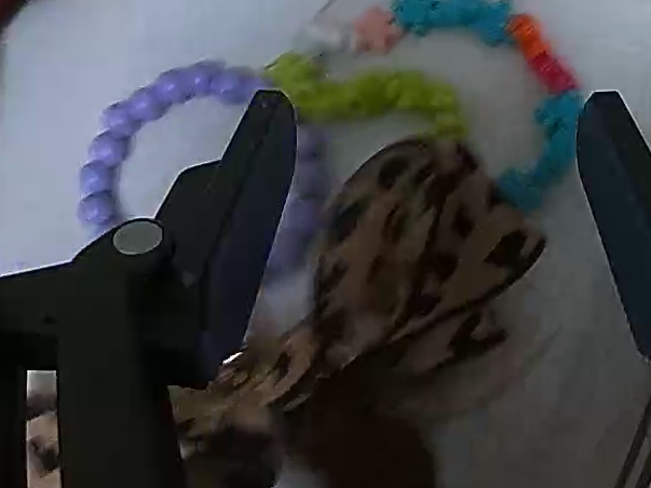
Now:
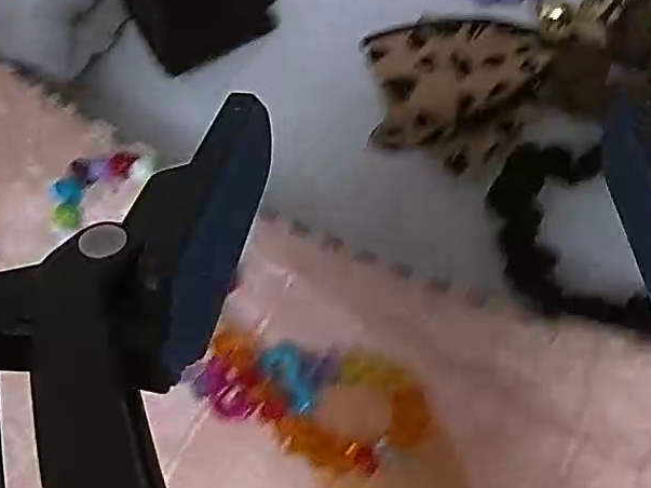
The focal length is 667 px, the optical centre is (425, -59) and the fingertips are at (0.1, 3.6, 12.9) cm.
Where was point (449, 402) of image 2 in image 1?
out of view
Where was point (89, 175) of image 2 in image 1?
out of view
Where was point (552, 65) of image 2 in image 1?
[197, 459]
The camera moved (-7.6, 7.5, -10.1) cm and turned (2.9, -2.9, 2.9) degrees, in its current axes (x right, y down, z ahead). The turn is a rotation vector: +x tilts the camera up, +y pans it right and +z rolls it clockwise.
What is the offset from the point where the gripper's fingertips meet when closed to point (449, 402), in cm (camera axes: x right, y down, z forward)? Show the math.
Match in image 1: out of view, so can't triangulate
Estimated depth ≈ 15.6 cm
Right of the camera ≈ 0.7 cm
Down from the camera ≈ 13.0 cm
Offset = (right, down, depth) − fingertips = (0.7, 13.0, 15.6) − (0.1, 3.6, 12.9) = (0.6, 9.4, 2.7) cm
Would the fingertips close on that exact spot? no
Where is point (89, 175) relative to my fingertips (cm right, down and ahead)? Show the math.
Match in image 1: out of view, so can't triangulate
Estimated depth ≈ 21.1 cm
Right of the camera ≈ -12.3 cm
Down from the camera ≈ 8.6 cm
Offset = (right, down, depth) − fingertips = (-12.3, 8.6, 21.1) − (0.1, 3.6, 12.9) = (-12.4, 5.0, 8.2) cm
Would the fingertips close on that exact spot? no
